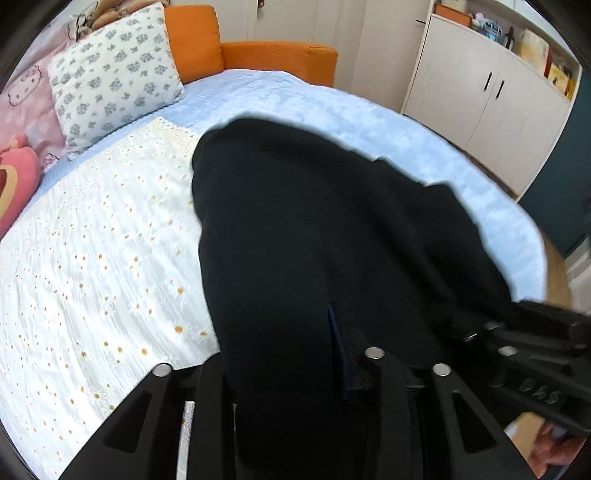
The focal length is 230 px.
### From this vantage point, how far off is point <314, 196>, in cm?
14.0 cm.

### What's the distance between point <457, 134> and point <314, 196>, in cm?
148.0 cm.

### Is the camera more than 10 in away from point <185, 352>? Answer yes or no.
No.

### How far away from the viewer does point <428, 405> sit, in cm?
5.3 cm.

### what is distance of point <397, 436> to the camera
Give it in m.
0.038 m.

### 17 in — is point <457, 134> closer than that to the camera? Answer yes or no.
No.

